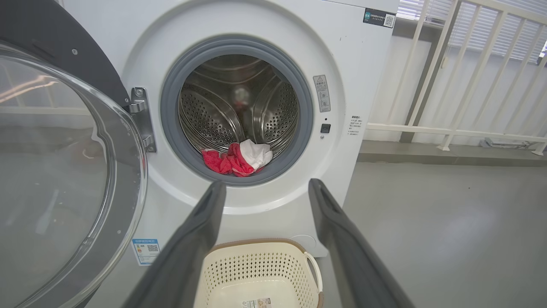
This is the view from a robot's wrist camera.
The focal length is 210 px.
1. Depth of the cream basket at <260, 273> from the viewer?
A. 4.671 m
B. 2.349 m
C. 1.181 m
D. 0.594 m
D
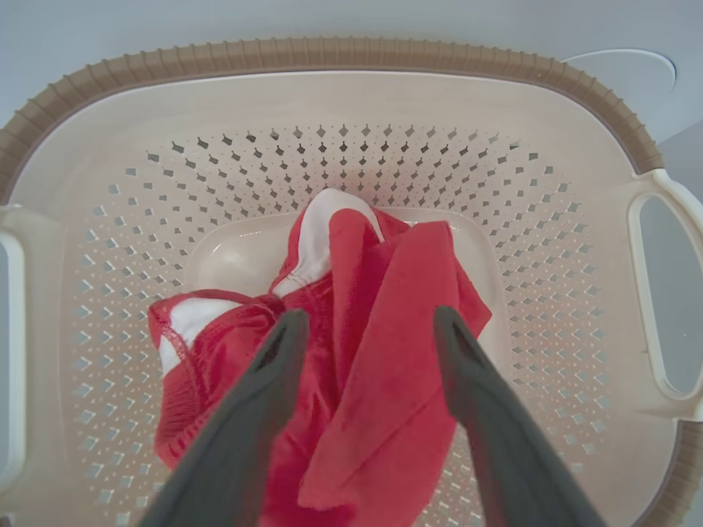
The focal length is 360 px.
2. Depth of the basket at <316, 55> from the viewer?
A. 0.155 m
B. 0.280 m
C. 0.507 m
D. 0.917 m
A
